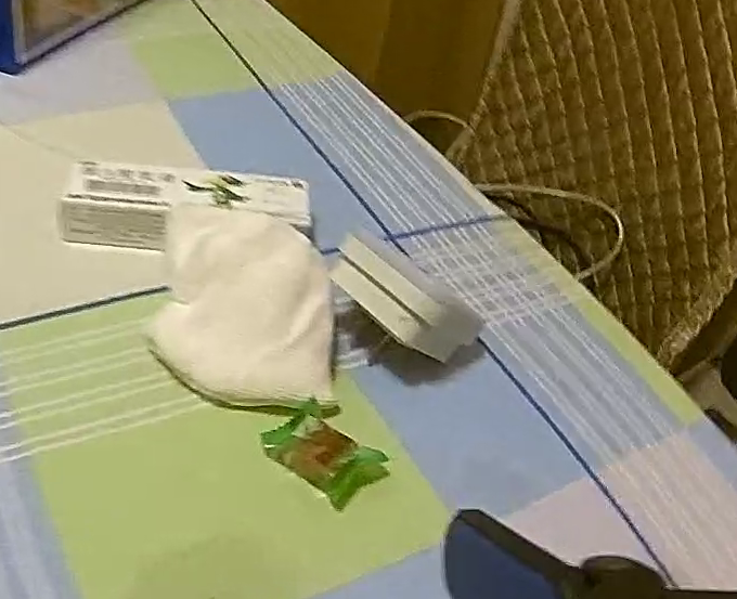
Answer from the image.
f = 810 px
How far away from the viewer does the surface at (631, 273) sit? 89.9 centimeters
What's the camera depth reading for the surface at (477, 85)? 114.2 centimeters
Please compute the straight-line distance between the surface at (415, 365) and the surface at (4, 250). 21.6 centimeters
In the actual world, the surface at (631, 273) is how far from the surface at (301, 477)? 67.4 centimeters
